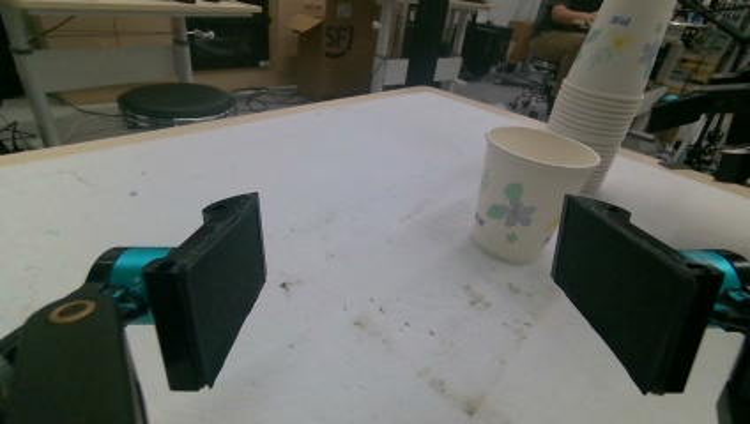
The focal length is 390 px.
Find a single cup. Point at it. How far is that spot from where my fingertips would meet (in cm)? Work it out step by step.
Where the fingertips would meet: pixel (407, 237), depth: about 11.4 cm
Single cup: pixel (531, 193), depth: about 24.4 cm
Forward = object depth - fingertip depth = 24.4 - 11.4 = 13.0 cm
Right of the fingertips: about 9.0 cm
Down from the fingertips: about -1.9 cm
Straight-line distance = sqrt(forward^2 + right^2 + down^2) = sqrt(13.0^2 + 9.0^2 + (-1.9)^2) = 15.9 cm
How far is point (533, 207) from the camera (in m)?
0.249
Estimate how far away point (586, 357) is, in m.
0.209
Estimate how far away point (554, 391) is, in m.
0.188
